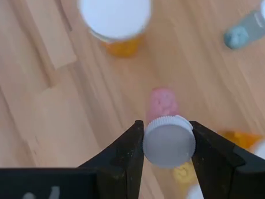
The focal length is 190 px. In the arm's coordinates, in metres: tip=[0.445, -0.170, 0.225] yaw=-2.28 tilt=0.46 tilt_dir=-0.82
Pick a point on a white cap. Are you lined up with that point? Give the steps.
White cap: at (169, 142)
Going straight down, the gripper lands at: (169, 127)
Error right in the image ≈ -0.004 m
Error up in the image ≈ -0.005 m
Image right, in the arm's axes = (cos(yaw), sin(yaw)) = (cos(-2.28), sin(-2.28)) = (-0.651, -0.759)
Image up, in the arm's axes = (-sin(yaw), cos(yaw)) = (0.759, -0.651)
Move = error right × image right + error up × image up = -0.004 × (-0.651, -0.759) + (-0.005) × (0.759, -0.651) = (-0.001, 0.006) m
Target = tip + move = (0.445, -0.170) + (-0.001, 0.006) = (0.444, -0.164) m
Length of the move = √((-0.001)² + 0.006²) = 0.006 m
Lined up (within 0.02 m)? 0.006 < 0.02, so yes
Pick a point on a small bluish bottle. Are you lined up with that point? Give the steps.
Small bluish bottle: at (256, 25)
Going straight down, the gripper lands at: (169, 127)
Error right in the image ≈ 0.072 m
Error up in the image ≈ 0.076 m
Image right, in the arm's axes = (cos(yaw), sin(yaw)) = (cos(-2.28), sin(-2.28)) = (-0.651, -0.759)
Image up, in the arm's axes = (-sin(yaw), cos(yaw)) = (0.759, -0.651)
Move = error right × image right + error up × image up = 0.072 × (-0.651, -0.759) + 0.076 × (0.759, -0.651) = (0.011, -0.104) m
Target = tip + move = (0.445, -0.170) + (0.011, -0.104) = (0.456, -0.274) m
Length of the move = √(0.011² + (-0.104)²) = 0.105 m
Lined up (within 0.02 m)? 0.105 ≥ 0.02, so no
